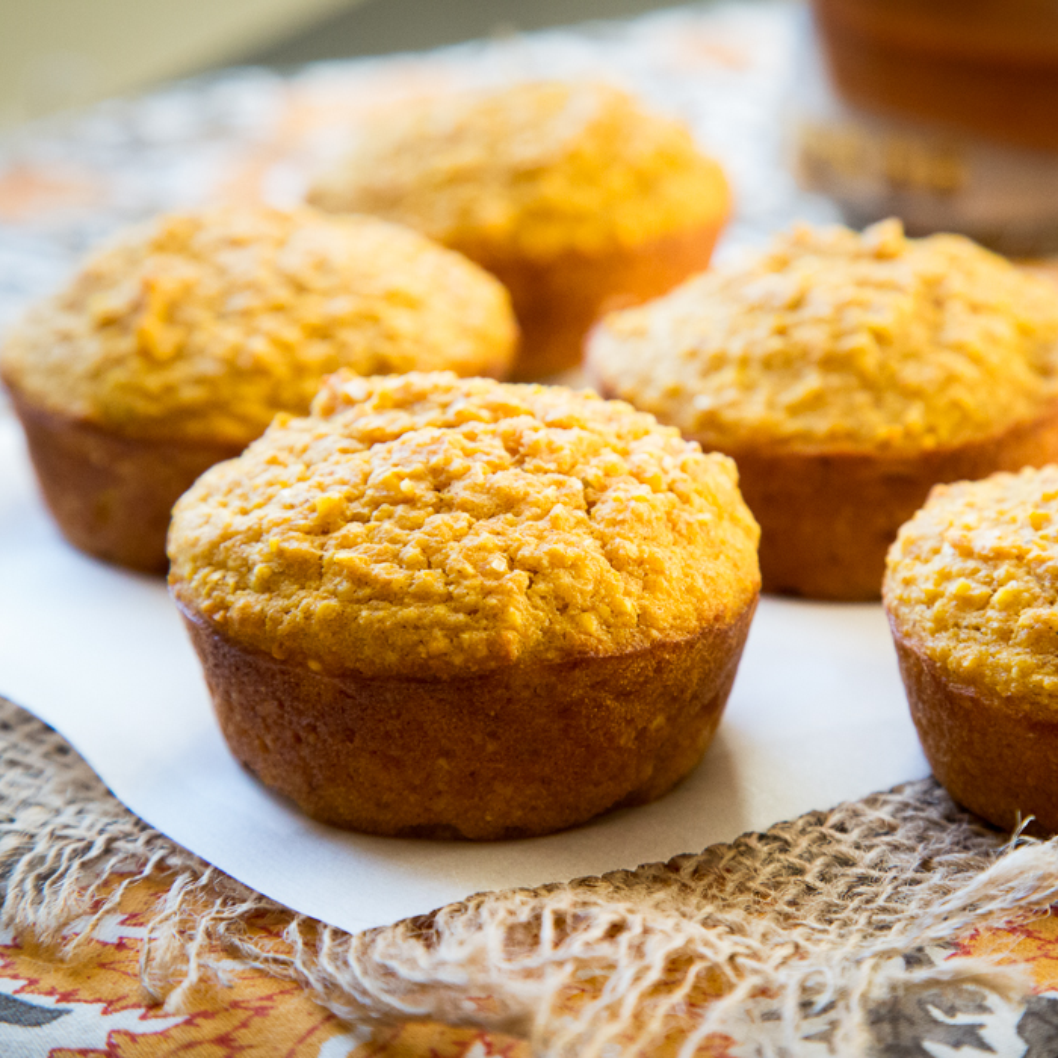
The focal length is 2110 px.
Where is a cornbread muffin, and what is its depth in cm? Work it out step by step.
Location: (464, 606)
Edge pixels: (174, 597), (750, 606)
Size in the image = √((750 - 174)² + (606 - 597)²) = 576 px
Actual size ≈ 7.0 cm
Distance from the camera = focal length × actual size / size in the image = 2110 × 7.0 / 576 = 25.6 cm
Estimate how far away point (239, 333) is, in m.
0.315
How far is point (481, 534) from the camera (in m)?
0.254
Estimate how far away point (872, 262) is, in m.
0.323
